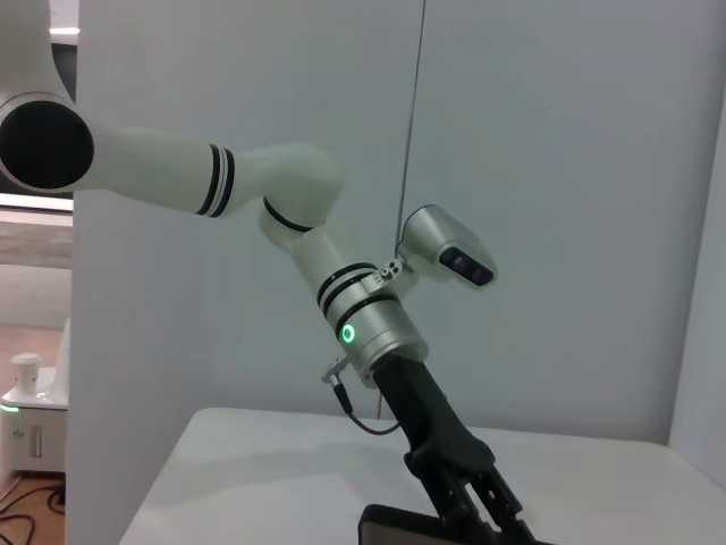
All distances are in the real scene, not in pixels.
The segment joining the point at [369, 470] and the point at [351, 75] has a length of 447 mm.
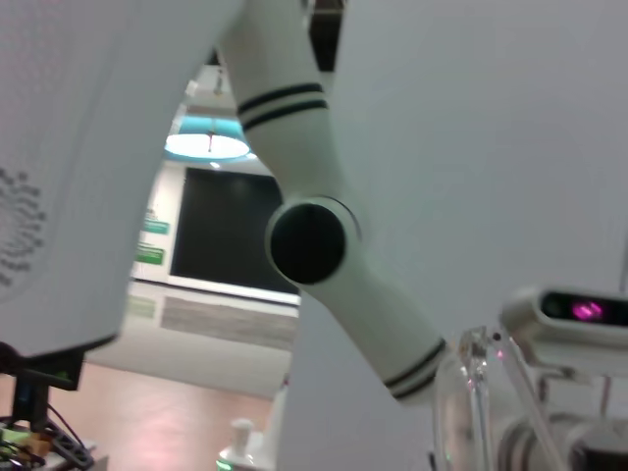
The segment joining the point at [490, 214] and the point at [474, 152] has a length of 81 mm.
